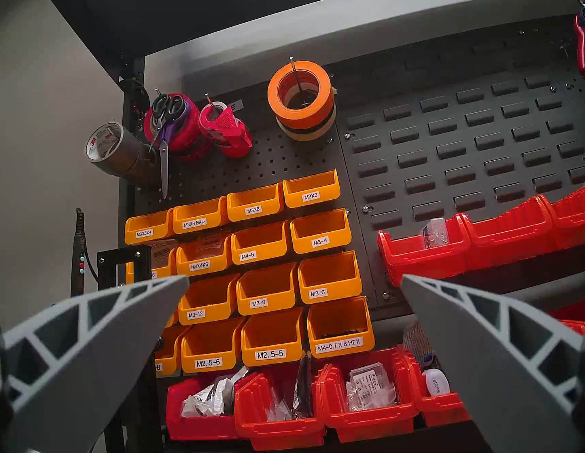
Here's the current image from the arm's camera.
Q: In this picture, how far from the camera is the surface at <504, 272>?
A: Estimated at 52.0 centimeters.
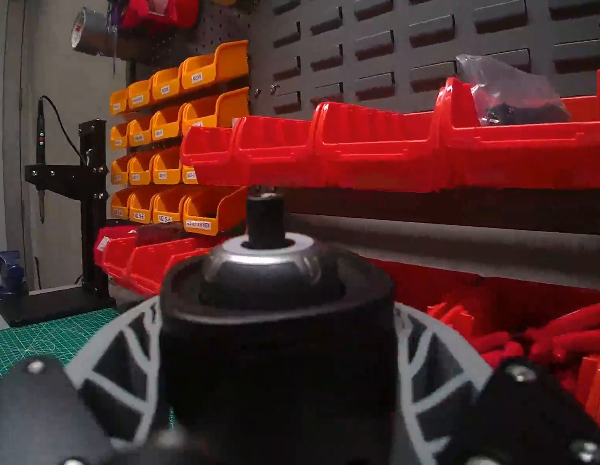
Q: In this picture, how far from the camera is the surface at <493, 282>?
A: Estimated at 33.6 centimeters.
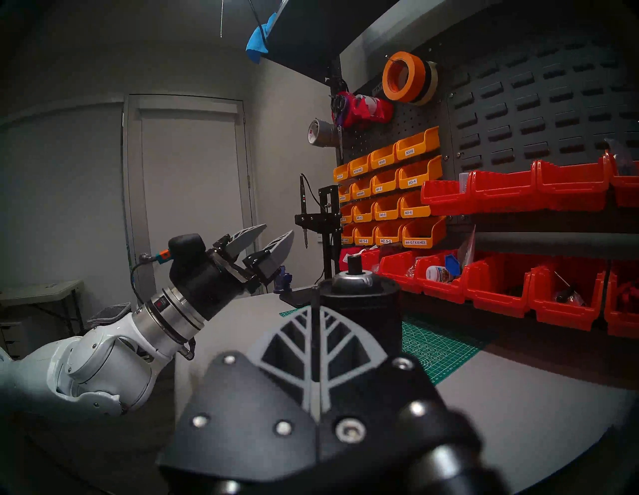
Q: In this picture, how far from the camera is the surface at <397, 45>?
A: Estimated at 75.8 centimeters.
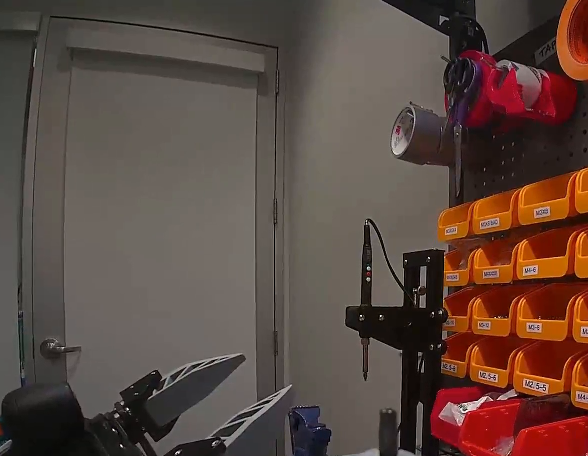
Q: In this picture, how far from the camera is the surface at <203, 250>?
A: Estimated at 235.2 centimeters.
